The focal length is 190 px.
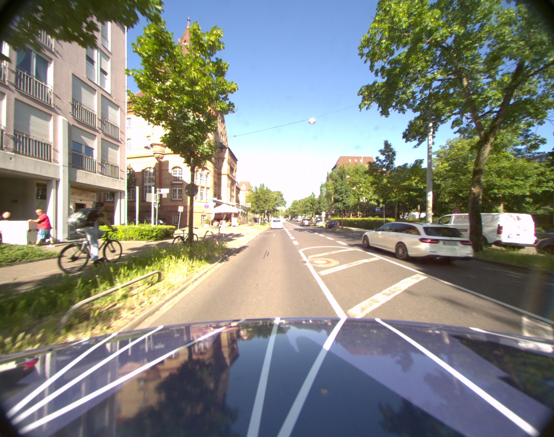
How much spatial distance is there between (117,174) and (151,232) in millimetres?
6562

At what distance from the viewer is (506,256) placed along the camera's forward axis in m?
7.94

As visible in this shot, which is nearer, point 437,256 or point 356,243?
point 437,256

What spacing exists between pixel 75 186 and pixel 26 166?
2334 millimetres

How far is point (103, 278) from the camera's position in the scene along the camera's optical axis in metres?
3.95

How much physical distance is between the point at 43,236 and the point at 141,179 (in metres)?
25.2

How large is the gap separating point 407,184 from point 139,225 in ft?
61.4

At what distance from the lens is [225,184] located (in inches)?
1620

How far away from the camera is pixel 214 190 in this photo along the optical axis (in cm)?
3266

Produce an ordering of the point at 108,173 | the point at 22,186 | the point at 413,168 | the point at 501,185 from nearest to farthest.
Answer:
the point at 22,186 → the point at 108,173 → the point at 413,168 → the point at 501,185

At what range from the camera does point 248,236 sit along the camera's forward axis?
1677 centimetres

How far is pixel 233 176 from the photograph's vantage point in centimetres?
4564

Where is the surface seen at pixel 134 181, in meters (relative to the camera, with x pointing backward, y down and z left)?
(-28.05, -5.58, 20.74)

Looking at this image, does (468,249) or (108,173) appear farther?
(108,173)

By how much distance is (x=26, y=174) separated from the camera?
28.9 ft

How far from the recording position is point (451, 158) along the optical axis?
22.3 m

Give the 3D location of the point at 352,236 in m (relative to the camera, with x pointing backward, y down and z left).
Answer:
(-19.25, 1.55, -7.32)

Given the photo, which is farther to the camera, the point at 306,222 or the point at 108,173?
the point at 306,222

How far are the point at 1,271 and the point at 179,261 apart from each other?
4.34 m

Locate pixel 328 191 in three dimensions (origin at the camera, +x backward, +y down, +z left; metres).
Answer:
(-44.95, -6.78, -11.73)

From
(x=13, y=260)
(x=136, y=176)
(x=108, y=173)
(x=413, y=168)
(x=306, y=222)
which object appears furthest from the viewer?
(x=306, y=222)

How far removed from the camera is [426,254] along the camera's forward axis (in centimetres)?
609

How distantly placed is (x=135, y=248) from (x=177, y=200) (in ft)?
69.8
